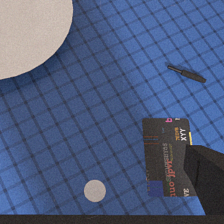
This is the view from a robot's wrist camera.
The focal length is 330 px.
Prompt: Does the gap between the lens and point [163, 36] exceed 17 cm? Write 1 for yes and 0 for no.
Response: 1

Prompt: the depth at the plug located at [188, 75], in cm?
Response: Roughly 39.3 cm.

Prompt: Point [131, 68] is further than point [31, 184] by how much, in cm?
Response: Something like 6.5 cm.

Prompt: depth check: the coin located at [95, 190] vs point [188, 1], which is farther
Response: Point [188, 1] is the more distant one.

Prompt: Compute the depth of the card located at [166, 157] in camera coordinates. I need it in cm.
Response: Around 35.9 cm.

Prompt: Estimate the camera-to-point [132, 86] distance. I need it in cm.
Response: It's about 38.5 cm away.

